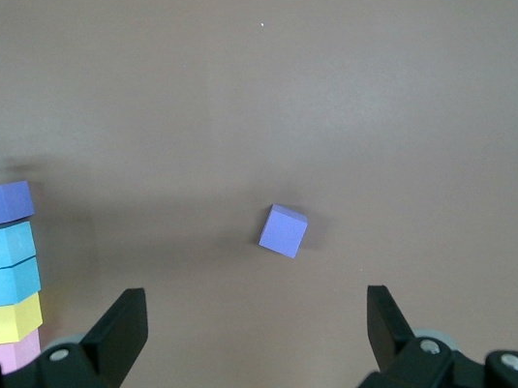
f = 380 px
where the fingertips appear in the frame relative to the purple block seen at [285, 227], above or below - below
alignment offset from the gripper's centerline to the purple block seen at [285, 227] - right: 2 cm, down: 10 cm
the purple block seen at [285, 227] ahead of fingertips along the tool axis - 42 cm
